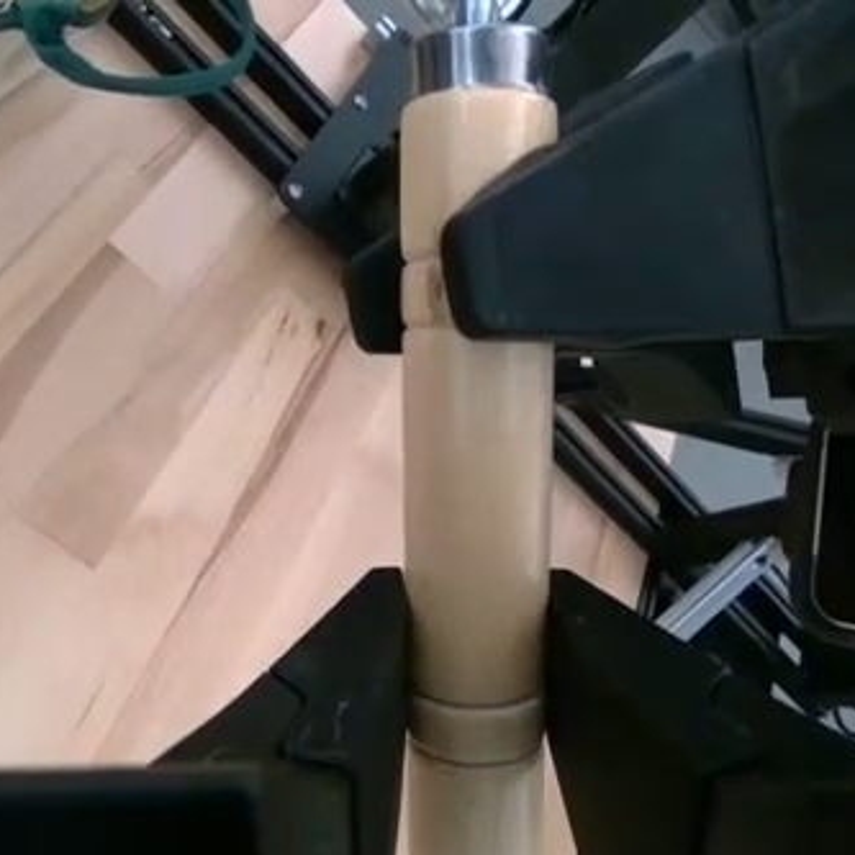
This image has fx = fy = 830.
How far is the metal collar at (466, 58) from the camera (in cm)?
8.4
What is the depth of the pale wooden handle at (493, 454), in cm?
9.1
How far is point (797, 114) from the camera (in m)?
0.088
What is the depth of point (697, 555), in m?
0.670
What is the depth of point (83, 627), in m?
0.390
